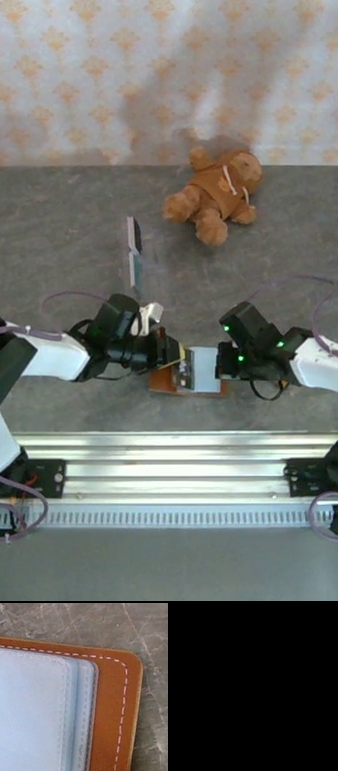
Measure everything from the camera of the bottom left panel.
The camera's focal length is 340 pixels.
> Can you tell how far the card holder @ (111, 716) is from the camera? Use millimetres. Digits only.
98
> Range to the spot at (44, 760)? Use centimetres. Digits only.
10.5
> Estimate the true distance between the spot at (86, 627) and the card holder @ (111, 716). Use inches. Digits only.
1.2
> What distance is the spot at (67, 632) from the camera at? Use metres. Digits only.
0.111
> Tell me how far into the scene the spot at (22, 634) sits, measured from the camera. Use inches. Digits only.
4.6
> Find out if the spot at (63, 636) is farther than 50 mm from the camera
Yes
